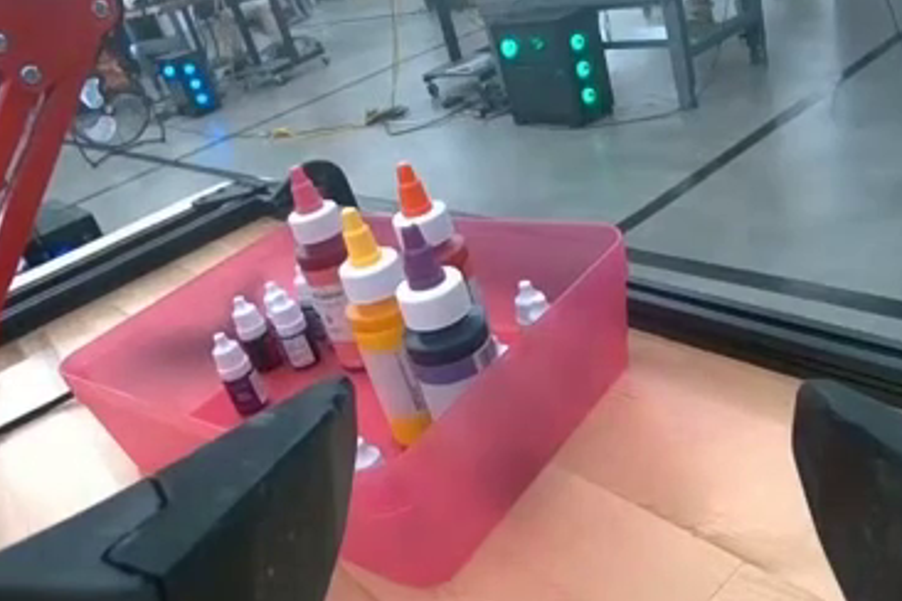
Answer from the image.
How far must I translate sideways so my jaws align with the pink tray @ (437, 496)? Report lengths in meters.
Left 0.038 m

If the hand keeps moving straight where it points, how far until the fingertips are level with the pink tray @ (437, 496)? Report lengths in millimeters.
150 mm

